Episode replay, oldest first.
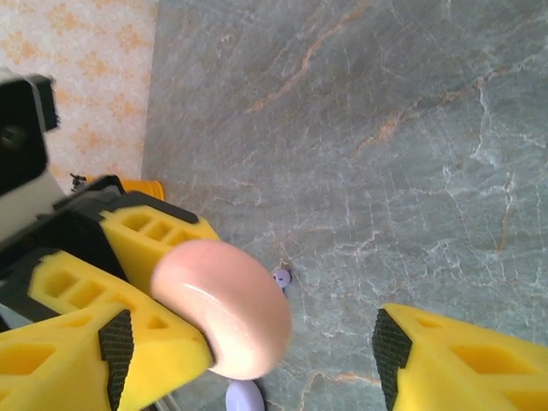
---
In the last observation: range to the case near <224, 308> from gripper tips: 1 cm
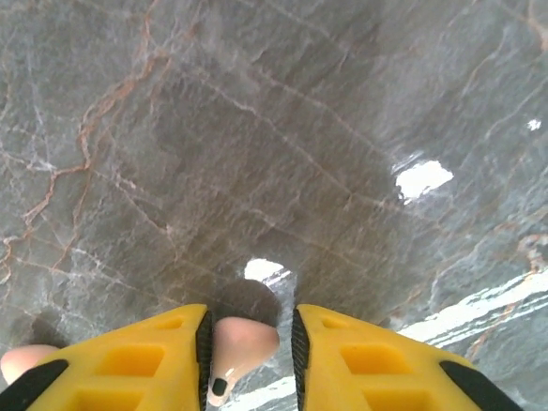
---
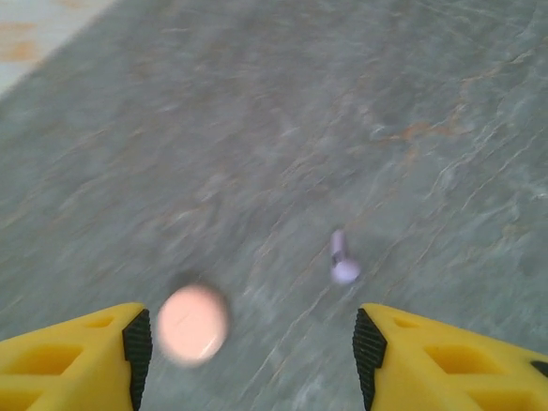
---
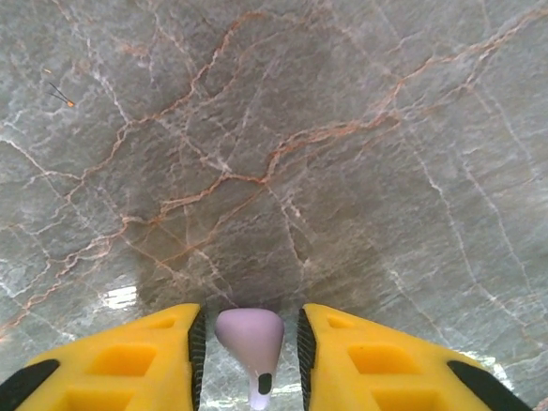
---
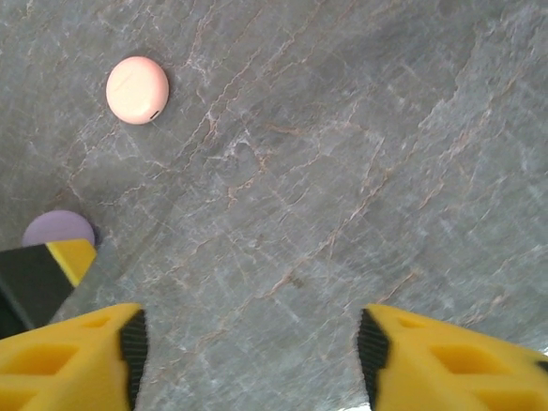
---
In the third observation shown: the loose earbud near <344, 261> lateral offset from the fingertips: right: 6 cm
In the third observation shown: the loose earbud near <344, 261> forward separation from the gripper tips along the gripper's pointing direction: 12 cm
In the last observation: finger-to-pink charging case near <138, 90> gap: 21 cm
